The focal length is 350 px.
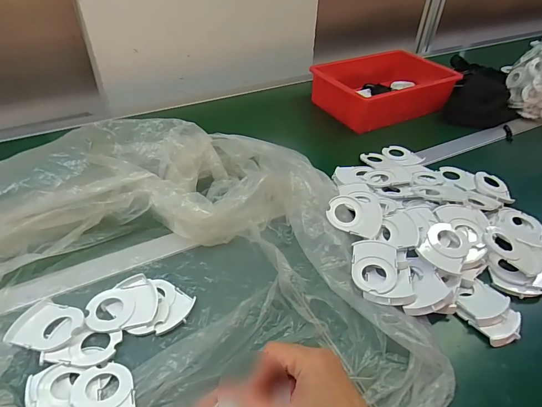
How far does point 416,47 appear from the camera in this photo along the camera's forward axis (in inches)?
43.62

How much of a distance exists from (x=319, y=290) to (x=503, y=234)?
0.900ft

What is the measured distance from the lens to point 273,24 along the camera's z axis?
1.194 metres

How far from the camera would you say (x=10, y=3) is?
128.0 centimetres

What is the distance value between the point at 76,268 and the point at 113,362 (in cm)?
16.3

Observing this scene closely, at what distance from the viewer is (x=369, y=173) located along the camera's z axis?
1.995 feet

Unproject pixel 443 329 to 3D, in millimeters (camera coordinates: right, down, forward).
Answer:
(198, 144, 404)

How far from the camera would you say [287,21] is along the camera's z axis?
1207 mm

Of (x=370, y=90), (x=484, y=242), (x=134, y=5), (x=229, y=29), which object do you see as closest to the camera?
(x=484, y=242)

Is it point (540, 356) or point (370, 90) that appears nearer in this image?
point (540, 356)

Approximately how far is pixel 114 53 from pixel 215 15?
1.090ft

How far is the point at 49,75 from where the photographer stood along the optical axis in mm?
1491

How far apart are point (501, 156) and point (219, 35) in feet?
2.934

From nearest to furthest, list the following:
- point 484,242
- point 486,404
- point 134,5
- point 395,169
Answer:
1. point 486,404
2. point 484,242
3. point 395,169
4. point 134,5

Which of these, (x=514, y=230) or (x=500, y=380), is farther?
(x=514, y=230)

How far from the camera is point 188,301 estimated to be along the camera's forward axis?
16.77 inches

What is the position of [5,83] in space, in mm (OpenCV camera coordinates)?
(-1075, -486, 1430)

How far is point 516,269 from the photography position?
0.455 m

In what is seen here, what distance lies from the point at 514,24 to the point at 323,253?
2.577 metres

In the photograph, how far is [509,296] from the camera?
0.430 metres

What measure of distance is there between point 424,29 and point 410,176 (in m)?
0.733

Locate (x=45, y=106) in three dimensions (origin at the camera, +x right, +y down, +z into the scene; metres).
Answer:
(-0.989, -0.427, 1.549)

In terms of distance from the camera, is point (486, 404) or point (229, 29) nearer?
point (486, 404)
